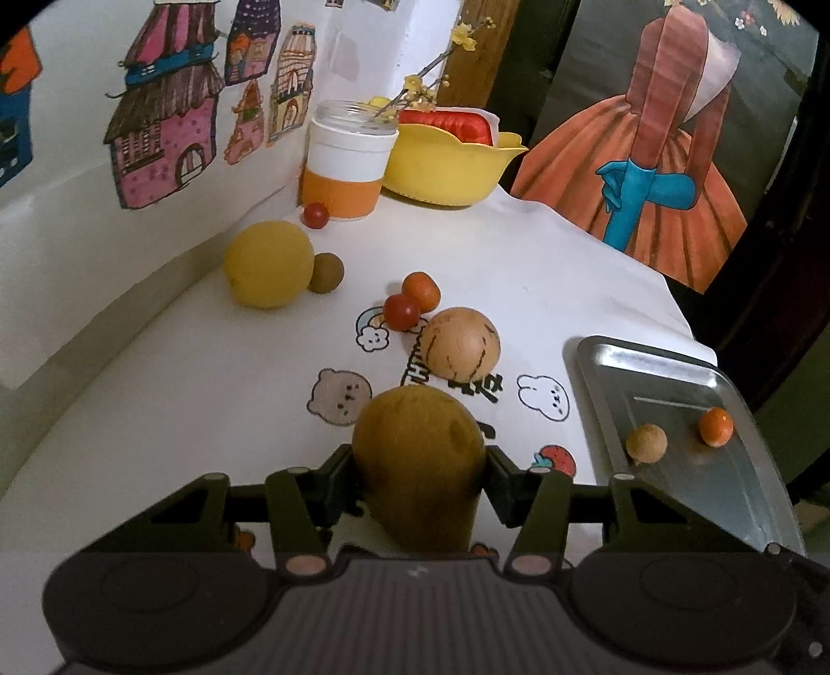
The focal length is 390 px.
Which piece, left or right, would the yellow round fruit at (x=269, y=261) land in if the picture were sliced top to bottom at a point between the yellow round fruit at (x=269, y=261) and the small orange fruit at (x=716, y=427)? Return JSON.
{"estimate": "left"}
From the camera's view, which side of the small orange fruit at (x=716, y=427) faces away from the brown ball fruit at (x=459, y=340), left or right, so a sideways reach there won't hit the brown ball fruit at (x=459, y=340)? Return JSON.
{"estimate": "right"}
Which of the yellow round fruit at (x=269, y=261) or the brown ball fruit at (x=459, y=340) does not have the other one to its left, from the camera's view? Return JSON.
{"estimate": "the yellow round fruit"}
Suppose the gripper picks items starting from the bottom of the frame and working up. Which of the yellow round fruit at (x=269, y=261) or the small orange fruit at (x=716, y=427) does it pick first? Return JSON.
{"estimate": "the small orange fruit"}
